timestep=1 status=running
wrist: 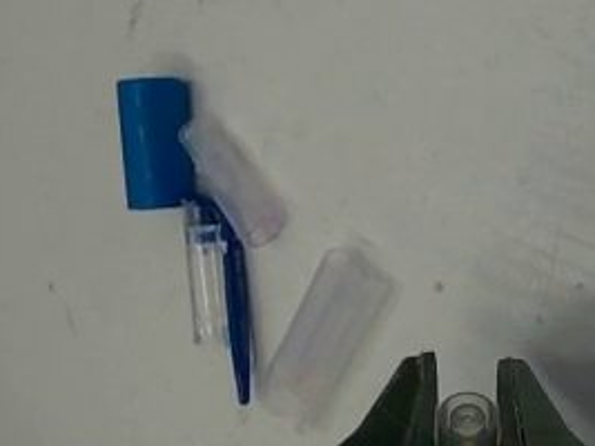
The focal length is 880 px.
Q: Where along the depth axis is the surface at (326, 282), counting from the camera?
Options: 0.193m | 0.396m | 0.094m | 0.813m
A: 0.193m
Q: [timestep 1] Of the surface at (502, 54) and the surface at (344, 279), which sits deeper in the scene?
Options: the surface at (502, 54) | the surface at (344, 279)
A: the surface at (344, 279)
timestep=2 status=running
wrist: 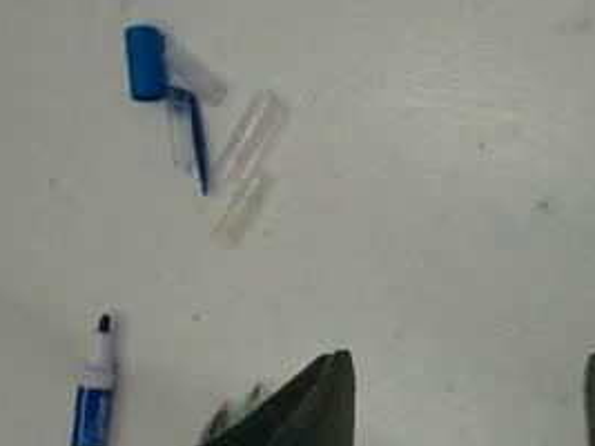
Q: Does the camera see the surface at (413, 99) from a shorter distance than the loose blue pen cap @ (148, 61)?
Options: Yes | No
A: Yes
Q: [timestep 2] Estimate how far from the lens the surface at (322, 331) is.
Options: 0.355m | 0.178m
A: 0.355m
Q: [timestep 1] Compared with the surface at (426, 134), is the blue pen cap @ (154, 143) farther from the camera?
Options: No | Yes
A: Yes
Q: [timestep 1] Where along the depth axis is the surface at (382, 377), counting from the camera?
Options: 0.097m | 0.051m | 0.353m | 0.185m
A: 0.185m
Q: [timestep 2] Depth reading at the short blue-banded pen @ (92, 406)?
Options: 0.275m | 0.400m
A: 0.400m
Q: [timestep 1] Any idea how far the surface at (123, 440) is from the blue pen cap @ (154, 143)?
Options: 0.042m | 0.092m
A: 0.092m
